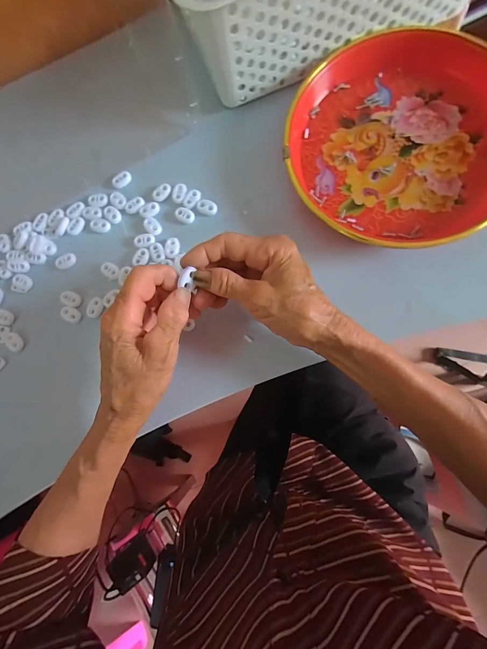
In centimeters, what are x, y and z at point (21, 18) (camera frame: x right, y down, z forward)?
(-23.6, -32.5, 32.6)

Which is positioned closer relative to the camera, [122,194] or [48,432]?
[122,194]

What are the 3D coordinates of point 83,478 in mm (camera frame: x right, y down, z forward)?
(-125, 120, 239)

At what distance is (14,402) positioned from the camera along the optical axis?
1.199 ft

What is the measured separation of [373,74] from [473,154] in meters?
0.134

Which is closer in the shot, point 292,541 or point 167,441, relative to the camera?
point 292,541

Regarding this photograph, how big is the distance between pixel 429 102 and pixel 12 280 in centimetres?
47.7

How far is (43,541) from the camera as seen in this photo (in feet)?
0.786

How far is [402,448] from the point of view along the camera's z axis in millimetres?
390

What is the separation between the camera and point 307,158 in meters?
0.322

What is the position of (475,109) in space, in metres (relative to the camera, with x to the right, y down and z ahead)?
(0.228, -0.210, 0.302)

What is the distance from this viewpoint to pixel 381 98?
31.9cm

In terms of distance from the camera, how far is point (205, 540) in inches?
14.56

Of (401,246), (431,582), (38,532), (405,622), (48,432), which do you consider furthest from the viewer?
(48,432)

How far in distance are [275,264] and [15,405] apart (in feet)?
1.177

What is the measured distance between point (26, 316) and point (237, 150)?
29.0cm

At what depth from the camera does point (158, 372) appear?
0.223 metres

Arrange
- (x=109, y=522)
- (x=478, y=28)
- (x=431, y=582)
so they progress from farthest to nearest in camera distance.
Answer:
(x=478, y=28) → (x=109, y=522) → (x=431, y=582)

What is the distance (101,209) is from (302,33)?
10.21 inches

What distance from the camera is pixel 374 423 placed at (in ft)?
1.323

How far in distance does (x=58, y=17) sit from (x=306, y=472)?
1.955 ft

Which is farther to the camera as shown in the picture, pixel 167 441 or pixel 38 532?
pixel 167 441

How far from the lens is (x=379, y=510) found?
1.178ft
